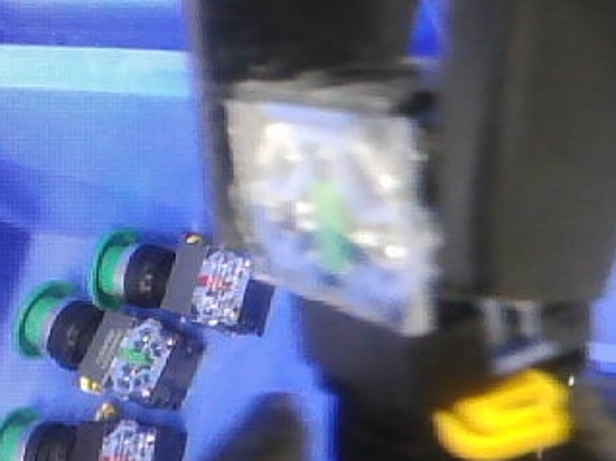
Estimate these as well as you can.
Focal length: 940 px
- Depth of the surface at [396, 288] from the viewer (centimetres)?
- Somewhere near 9.7 cm.
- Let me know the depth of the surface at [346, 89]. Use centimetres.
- 10.5 cm or so.
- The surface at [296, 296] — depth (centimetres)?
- Estimated at 11.4 cm.
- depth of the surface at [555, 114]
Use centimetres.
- It's roughly 8.4 cm from the lens.
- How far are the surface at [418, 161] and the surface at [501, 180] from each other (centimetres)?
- I get 1.3 cm.
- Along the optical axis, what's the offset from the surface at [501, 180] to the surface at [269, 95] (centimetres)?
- By about 2.8 cm.
